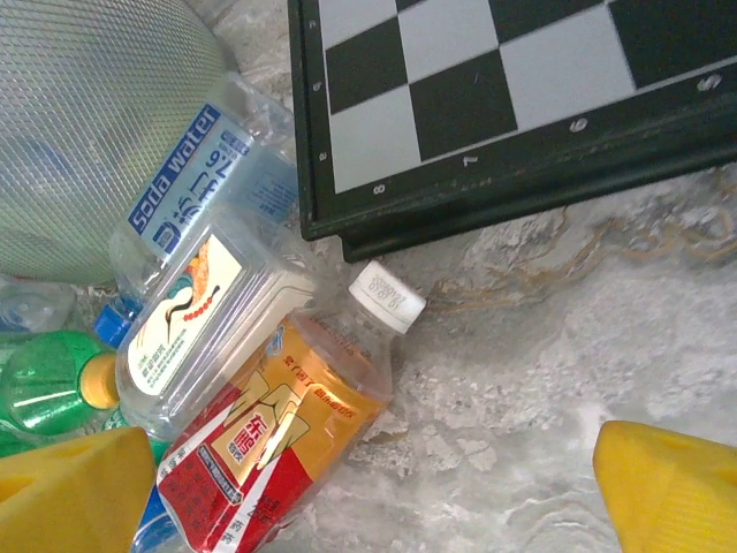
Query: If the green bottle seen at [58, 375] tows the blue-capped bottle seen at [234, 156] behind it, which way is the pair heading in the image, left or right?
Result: left
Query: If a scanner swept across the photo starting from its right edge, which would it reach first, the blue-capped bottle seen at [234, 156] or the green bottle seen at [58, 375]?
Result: the blue-capped bottle
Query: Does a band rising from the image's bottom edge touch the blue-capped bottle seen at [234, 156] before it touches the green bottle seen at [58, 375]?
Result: no
